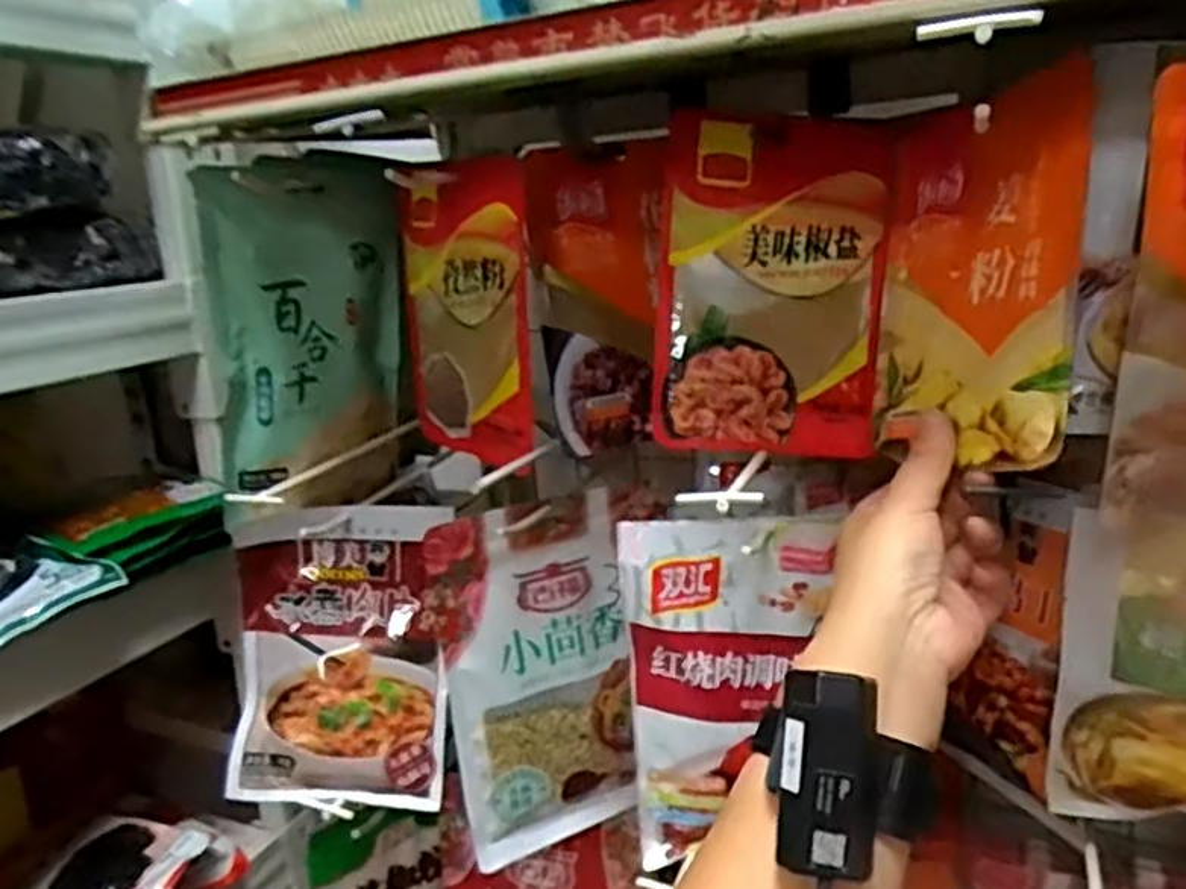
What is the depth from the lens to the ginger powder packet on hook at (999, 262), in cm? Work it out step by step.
Opposite edges: (1053, 63), (1017, 471)
Physical span across the line of sight ≈ 20.0 cm
Span in the image = sqrt((1053 - 1017)^2 + (471 - 63)^2) = 410 px
Focal length ≈ 900 px
Distance = focal length * physical span / span in the image = 900 * 20.0 / 410 = 43.9 cm
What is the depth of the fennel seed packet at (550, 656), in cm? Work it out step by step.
Opposite edges: (518, 507), (556, 843)
Physical span across the line of sight ≈ 21.3 cm
Span in the image = sqrt((556 - 518)^2 + (843 - 507)^2) = 338 px
Distance = focal length * physical span / span in the image = 900 * 21.3 / 338 = 56.7 cm
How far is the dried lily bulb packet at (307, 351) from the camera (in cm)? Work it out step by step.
Opposite edges: (290, 160), (328, 504)
Physical span across the line of sight ≈ 23.2 cm
Span in the image = sqrt((328 - 290)^2 + (504 - 160)^2) = 346 px
Distance = focal length * physical span / span in the image = 900 * 23.2 / 346 = 60.3 cm
